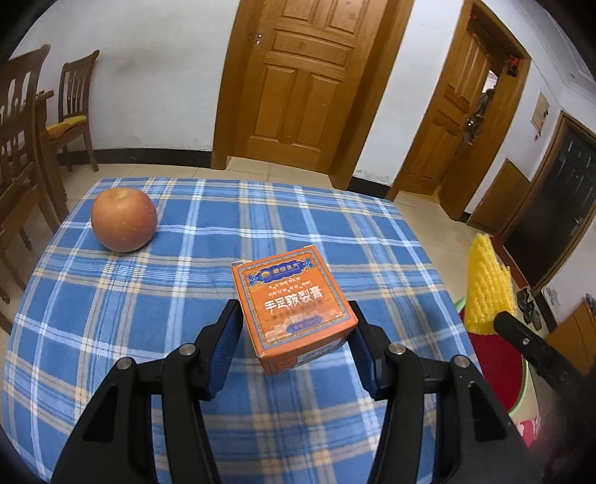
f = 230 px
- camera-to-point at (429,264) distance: 30.0 centimetres
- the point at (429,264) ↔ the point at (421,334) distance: 12.8 centimetres
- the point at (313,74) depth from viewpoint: 121.6 centimetres
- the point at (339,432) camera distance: 13.1 centimetres
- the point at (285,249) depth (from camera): 25.6 centimetres
